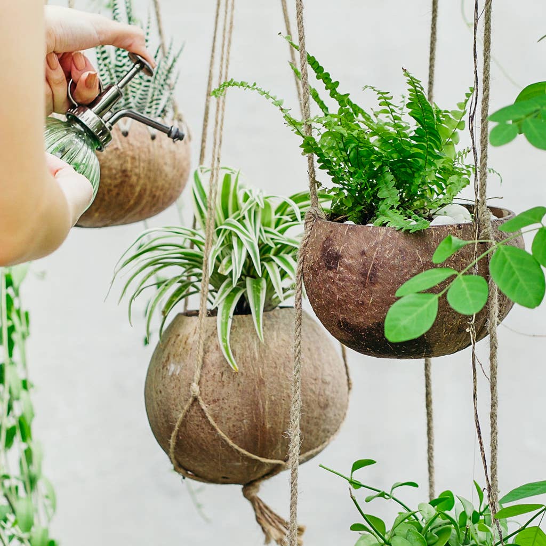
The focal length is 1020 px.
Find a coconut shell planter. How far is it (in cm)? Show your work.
Pixel: (376, 279)
Edge pixels: (303, 276), (512, 302)
Span in pixels = √((512 - 303)² + (302 - 276)²) = 211 px
Physical span ≈ 12.1 cm
Depth = focal length · physical span / span in pixels = 1020 · 12.1 / 211 = 58.5 cm
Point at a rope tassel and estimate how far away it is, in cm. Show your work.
Pixel: (269, 517)
Edge pixels: (245, 485), (298, 545)
Span in pixels = √((298 - 245)² + (545 - 485)²) = 80 px
Physical span ≈ 6.5 cm
Depth = focal length · physical span / span in pixels = 1020 · 6.5 / 80 = 82.9 cm
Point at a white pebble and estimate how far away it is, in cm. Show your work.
Pixel: (455, 213)
Edge pixels: (436, 210), (472, 217)
Span in pixels = √((472 - 436)² + (217 - 210)²) = 37 px
Physical span ≈ 2.2 cm
Depth = focal length · physical span / span in pixels = 1020 · 2.2 / 37 = 60.6 cm
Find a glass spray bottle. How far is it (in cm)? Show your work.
Pixel: (96, 126)
Edge pixels: (57, 157), (152, 74)
Span in pixels = √((152 - 57)² + (157 - 74)²) = 126 px
Physical span ≈ 8.1 cm
Depth = focal length · physical span / span in pixels = 1020 · 8.1 / 126 = 65.6 cm
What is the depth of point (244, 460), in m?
0.750
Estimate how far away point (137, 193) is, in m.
0.842
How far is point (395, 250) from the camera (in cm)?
58.1
